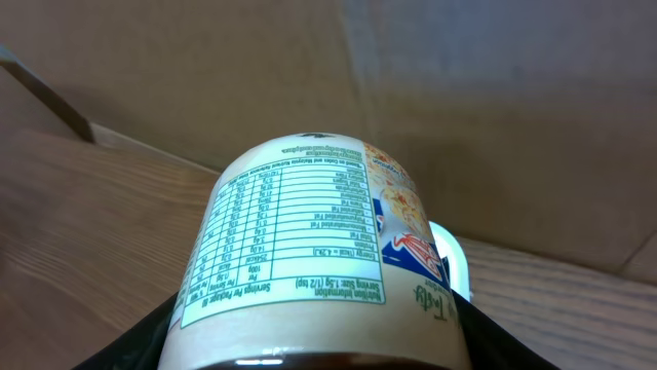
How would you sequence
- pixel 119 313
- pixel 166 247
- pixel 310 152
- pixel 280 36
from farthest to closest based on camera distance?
pixel 166 247
pixel 119 313
pixel 280 36
pixel 310 152

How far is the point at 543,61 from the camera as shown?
0.127m

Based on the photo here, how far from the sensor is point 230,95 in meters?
0.250

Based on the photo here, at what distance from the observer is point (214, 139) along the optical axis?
12.88 inches

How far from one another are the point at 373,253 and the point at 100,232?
1.269 feet

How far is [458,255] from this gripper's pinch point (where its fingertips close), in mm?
89

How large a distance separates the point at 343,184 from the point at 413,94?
0.357ft

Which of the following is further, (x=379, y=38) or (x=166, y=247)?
(x=166, y=247)

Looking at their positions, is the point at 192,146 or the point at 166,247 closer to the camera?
the point at 166,247

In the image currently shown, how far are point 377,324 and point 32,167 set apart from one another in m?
0.647

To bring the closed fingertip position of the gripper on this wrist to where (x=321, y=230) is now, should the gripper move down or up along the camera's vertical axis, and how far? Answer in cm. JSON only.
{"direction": "up", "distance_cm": 2.5}

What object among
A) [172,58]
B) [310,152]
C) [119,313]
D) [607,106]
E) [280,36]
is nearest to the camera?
[310,152]

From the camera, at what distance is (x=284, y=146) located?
0.287ft

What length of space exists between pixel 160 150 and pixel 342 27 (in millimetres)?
354

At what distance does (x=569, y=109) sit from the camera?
0.137 metres

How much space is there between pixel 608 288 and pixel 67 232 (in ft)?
1.611

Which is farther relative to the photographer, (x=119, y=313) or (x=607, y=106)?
(x=119, y=313)

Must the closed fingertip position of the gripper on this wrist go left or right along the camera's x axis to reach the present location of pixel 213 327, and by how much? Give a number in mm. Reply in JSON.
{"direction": "left", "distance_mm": 20}

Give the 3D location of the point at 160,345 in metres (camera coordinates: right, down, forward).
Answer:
(-0.032, 0.031, 0.063)

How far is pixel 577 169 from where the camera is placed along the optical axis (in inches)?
6.19

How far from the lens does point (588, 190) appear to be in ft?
0.538

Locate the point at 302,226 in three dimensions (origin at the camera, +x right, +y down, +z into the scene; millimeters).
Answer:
(-5, 9, 69)

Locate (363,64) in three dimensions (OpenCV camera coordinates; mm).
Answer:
(19, -60, 168)

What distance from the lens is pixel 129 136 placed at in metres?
0.467

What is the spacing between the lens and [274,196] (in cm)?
7.6

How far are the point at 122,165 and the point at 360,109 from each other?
0.368m

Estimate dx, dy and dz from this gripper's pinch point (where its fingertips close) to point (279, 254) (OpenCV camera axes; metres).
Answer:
(-0.009, -0.021, -0.029)
